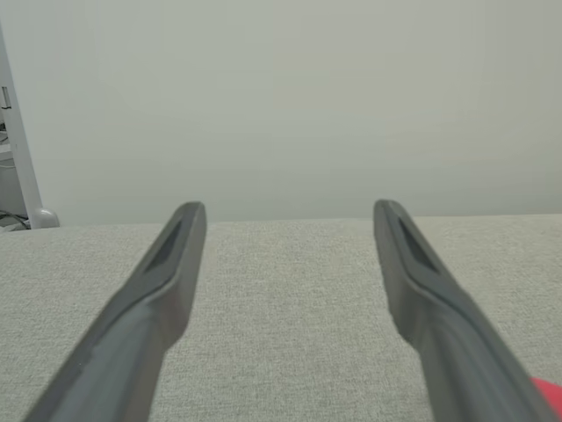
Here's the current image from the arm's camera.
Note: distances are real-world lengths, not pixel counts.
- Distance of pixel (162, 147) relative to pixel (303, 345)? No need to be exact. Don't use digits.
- forty-seven centimetres
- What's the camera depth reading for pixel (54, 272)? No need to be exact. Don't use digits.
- thirty-nine centimetres
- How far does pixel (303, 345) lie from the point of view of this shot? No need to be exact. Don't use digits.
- thirty-one centimetres
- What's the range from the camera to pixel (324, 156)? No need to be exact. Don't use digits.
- seventy centimetres
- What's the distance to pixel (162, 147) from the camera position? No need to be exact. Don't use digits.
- sixty-nine centimetres
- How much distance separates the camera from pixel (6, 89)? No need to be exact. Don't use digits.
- sixty-three centimetres
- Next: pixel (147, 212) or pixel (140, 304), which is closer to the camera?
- pixel (140, 304)
